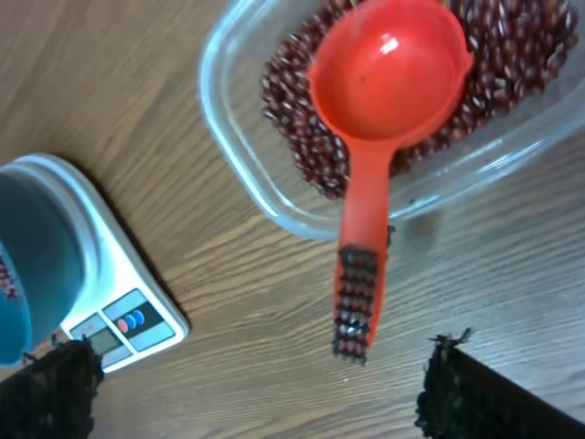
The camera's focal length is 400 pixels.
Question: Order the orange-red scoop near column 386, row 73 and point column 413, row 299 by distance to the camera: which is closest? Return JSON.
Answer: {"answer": "orange-red scoop near column 386, row 73"}

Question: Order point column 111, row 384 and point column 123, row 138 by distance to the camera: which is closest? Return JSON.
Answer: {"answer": "point column 123, row 138"}

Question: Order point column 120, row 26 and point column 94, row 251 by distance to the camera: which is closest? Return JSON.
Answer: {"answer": "point column 120, row 26"}

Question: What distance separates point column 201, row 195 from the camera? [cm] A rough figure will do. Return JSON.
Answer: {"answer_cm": 30}

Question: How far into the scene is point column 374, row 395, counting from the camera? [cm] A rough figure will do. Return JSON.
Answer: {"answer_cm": 30}

